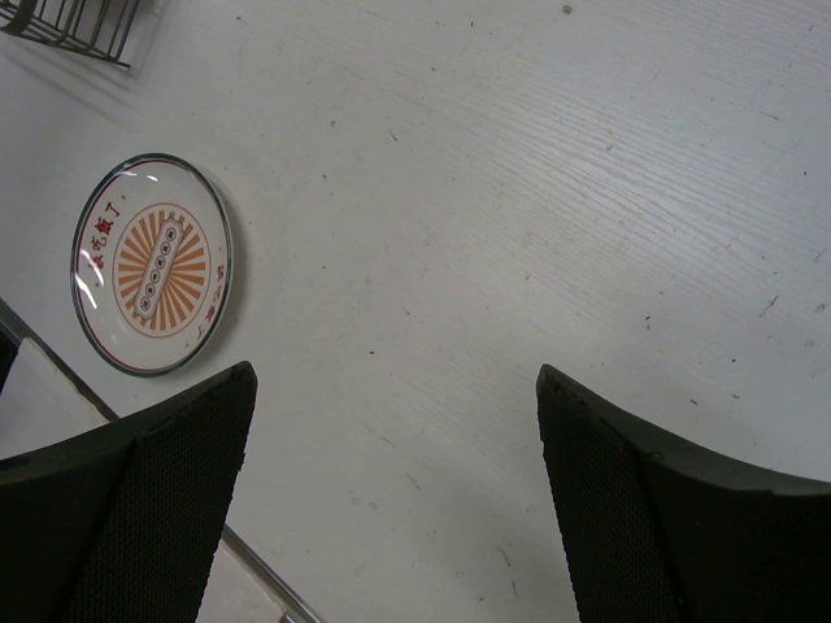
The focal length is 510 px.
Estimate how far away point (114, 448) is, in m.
0.084
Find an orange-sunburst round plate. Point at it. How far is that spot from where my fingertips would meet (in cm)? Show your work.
Where the fingertips would meet: pixel (394, 375), depth ≈ 14.9 cm
Orange-sunburst round plate: pixel (151, 249), depth ≈ 47.7 cm
Ahead = object depth − fingertip depth = 47.7 − 14.9 = 32.8 cm
Right of the fingertips ≈ -24.3 cm
Down from the fingertips ≈ -8.2 cm
Total distance = √(ahead² + right² + down²) = √(32.8² + (-24.3)² + (-8.2)²) = 41.6 cm
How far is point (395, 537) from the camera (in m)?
0.383
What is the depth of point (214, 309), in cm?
43.3
